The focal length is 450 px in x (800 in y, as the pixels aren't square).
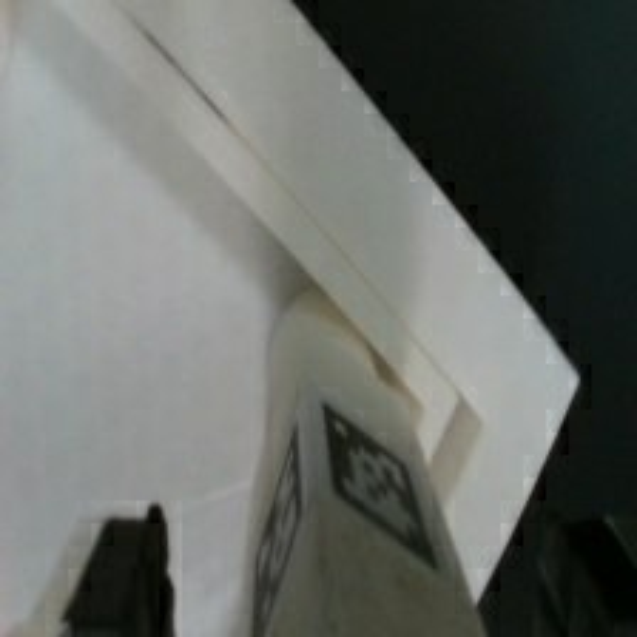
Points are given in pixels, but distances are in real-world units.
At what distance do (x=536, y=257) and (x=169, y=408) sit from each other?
12.0cm

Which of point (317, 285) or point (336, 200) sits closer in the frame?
point (336, 200)

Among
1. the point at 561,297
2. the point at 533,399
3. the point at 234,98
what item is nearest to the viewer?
the point at 234,98

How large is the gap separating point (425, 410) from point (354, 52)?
0.06 metres

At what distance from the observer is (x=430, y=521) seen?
8.4 cm

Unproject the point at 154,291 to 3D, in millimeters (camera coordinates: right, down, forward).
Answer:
(-50, -4, 134)

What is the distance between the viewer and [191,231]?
13.2 centimetres

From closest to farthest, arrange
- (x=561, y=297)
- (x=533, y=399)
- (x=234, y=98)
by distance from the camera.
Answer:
(x=234, y=98), (x=533, y=399), (x=561, y=297)

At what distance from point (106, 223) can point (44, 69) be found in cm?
2.7

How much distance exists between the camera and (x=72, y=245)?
0.13 m

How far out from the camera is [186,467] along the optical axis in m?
0.14

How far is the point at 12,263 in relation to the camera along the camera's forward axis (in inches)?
5.06

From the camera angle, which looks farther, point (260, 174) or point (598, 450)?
point (598, 450)

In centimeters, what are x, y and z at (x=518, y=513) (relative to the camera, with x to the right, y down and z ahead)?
(5.6, 3.2, 12.8)

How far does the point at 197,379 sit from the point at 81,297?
0.04 m

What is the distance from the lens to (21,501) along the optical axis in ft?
0.46

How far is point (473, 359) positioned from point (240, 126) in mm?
68

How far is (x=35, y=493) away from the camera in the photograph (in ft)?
0.46

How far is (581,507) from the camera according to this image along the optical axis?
164mm

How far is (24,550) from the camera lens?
14.4 centimetres

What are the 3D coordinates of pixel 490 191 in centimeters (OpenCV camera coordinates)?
(5.2, -2.1, 14.1)

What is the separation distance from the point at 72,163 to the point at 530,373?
0.426 feet

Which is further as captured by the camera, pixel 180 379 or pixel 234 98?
pixel 180 379
